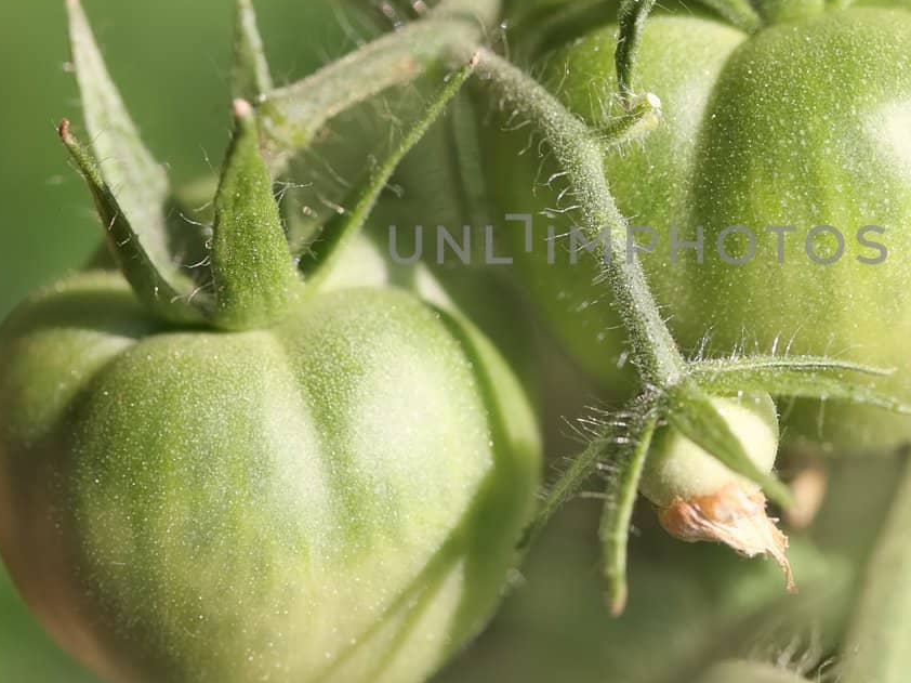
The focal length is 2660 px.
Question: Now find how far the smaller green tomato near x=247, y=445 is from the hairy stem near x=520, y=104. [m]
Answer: About 0.035 m.

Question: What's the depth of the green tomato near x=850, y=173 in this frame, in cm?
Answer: About 21.1 cm.

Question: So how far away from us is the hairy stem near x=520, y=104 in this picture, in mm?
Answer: About 215 mm.

